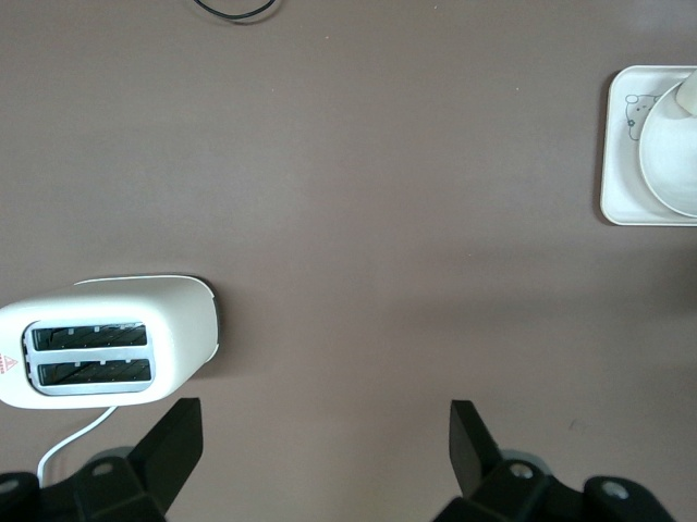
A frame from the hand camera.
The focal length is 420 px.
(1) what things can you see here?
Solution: toaster, tray, round white dish, cords, gripper jaws
(2) How far does the tray @ x=622, y=163 lie from the point of view of this shot? Roughly is fine.
Solution: 24 inches
(3) So how far away from us is the point at x=430, y=146 in this picture? Roughly is fine.
Solution: 24 inches
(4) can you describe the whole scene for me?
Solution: a plain grayish-brown surface seen from above, with a white two-slot toaster on the left and a white tray holding a round dish at the upper right. a bit of black cord shows at the top, and two black gripper jaws poke in from the bottom. most of the middle is empty.
(5) Please compute the straight-line distance between the tray @ x=622, y=163 and the point at x=236, y=29. Roughly is fine.
Solution: 23 inches
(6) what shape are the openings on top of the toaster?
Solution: they're long, narrow rectangles.
